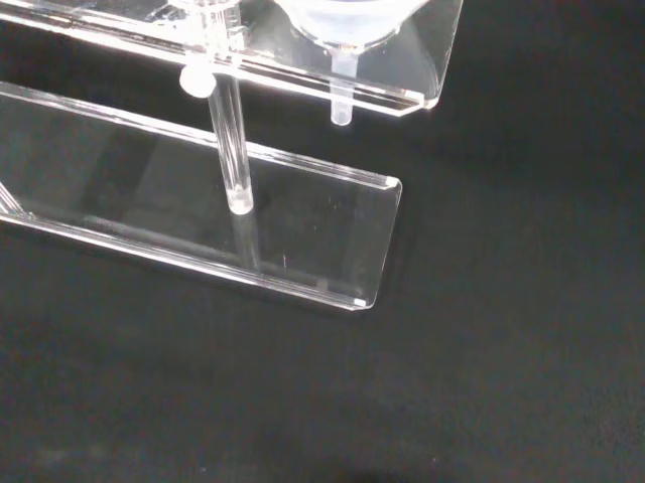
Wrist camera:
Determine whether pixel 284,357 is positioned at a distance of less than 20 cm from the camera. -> No
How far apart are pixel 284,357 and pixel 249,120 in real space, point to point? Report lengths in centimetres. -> My estimate is 17.2 cm.
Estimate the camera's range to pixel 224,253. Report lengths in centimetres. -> That's 38.3 cm.
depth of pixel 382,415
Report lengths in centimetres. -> Pixel 382,415 sits about 34.5 cm away.
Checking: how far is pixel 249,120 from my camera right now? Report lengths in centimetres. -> Roughly 43.0 cm.
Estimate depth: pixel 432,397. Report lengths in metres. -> Roughly 0.351 m from the viewpoint.
